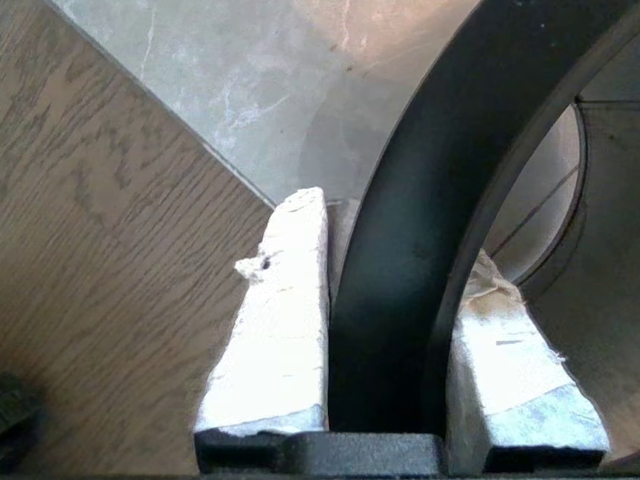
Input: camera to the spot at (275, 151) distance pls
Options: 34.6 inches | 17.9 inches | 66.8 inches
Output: 17.9 inches
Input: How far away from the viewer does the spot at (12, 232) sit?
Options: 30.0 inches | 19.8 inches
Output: 19.8 inches
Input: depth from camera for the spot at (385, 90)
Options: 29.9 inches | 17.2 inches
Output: 17.2 inches
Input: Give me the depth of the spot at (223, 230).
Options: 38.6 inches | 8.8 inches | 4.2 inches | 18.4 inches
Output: 18.4 inches
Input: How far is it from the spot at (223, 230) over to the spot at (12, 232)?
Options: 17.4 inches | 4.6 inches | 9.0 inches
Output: 9.0 inches
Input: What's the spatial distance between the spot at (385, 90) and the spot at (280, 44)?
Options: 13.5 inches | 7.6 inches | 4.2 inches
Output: 4.2 inches
